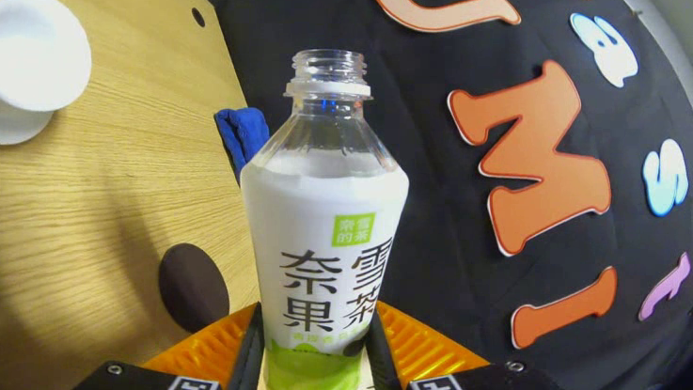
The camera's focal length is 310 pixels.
Taking depth into account, the spot at (487, 219) and the spot at (389, 319) are 46.2 centimetres apart.
Relative to the camera, the spot at (513, 354) sits at a depth of 51.0 centimetres.
Between the spot at (438, 221) and the spot at (326, 140), the object deeper in the scene is the spot at (438, 221).
Between the spot at (389, 319) and the spot at (487, 219), the one more in the foreground is the spot at (389, 319).
The spot at (326, 140) and the spot at (438, 221) are 48.7 centimetres apart.
In the real scene, the spot at (513, 354) and the spot at (294, 141) are separated by 72.5 centimetres, point to point.
In this photo, of the spot at (536, 218) and the spot at (294, 141), the one closer to the camera is the spot at (294, 141).
